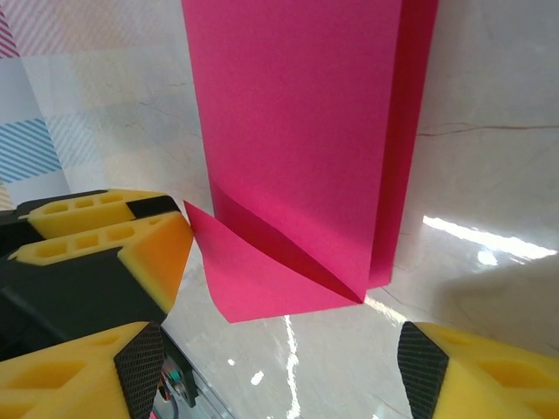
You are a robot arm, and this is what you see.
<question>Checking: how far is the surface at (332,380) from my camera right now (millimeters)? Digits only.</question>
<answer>148</answer>
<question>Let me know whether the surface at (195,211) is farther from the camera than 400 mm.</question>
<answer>no</answer>
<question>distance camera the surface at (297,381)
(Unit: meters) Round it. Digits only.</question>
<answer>0.17</answer>
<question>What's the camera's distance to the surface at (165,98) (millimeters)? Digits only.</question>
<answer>171</answer>
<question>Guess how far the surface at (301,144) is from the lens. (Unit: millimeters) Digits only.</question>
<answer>100</answer>
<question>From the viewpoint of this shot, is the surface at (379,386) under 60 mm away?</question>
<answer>no</answer>
